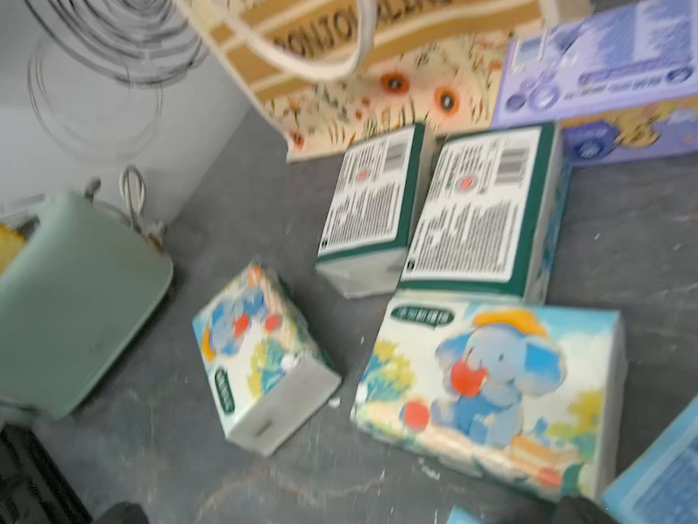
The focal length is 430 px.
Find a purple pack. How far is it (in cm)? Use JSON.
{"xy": [615, 74], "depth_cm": 29.8}
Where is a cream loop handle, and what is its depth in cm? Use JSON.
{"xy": [314, 69], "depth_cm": 40.9}
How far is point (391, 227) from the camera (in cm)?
34.2
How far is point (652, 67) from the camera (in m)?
0.285
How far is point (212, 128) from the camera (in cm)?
82.8
